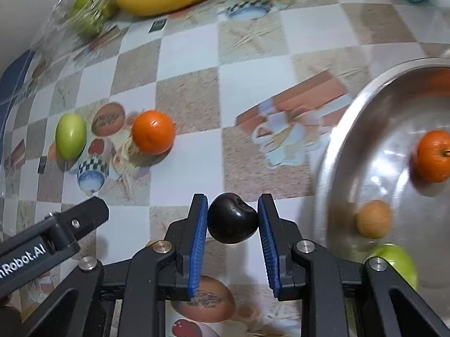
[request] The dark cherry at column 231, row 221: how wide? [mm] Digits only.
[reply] 26
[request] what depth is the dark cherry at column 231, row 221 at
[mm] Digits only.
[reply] 115
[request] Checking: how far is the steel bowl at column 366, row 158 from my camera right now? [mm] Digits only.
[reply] 154
